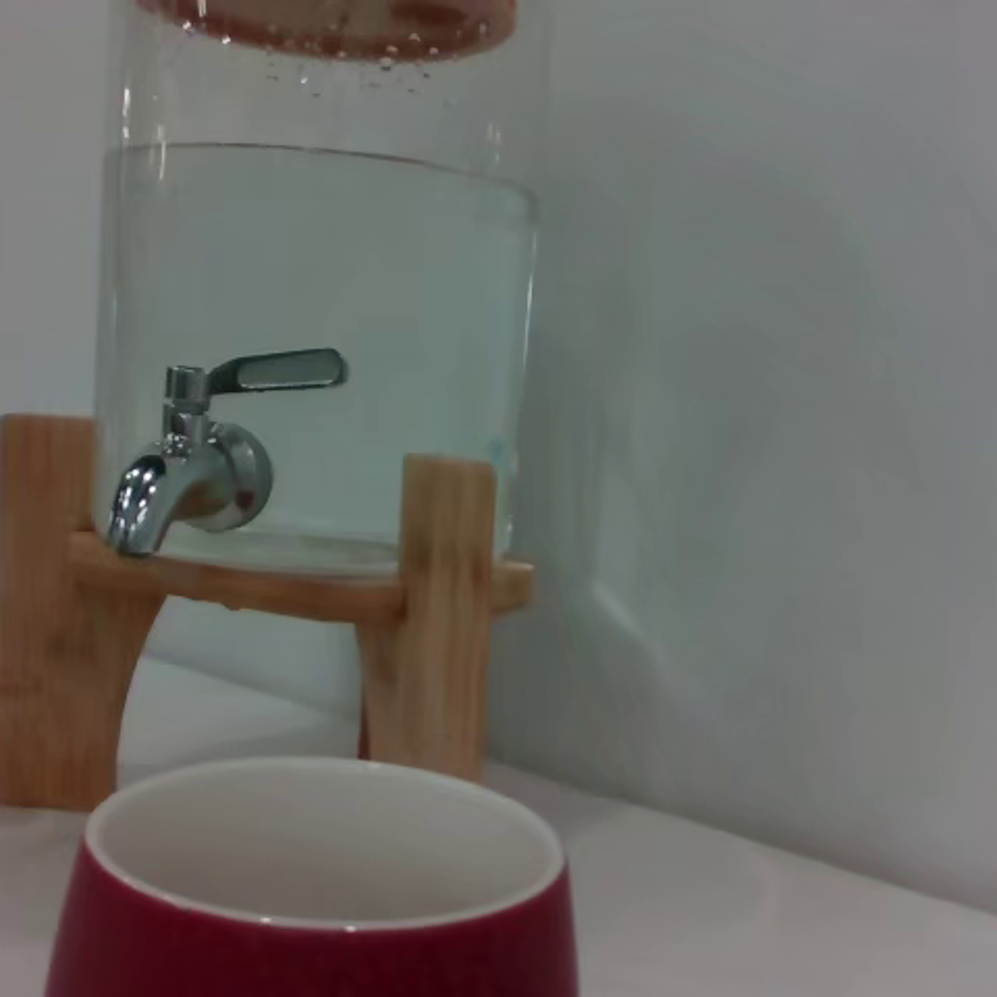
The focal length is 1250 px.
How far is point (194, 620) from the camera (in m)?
0.709
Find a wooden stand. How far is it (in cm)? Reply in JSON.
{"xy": [75, 603], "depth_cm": 45.6}
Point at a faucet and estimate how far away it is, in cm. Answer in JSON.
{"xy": [208, 476], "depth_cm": 37.1}
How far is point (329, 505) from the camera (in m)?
0.397
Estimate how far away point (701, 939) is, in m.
0.396
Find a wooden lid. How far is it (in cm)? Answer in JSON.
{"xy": [362, 40], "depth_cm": 38.0}
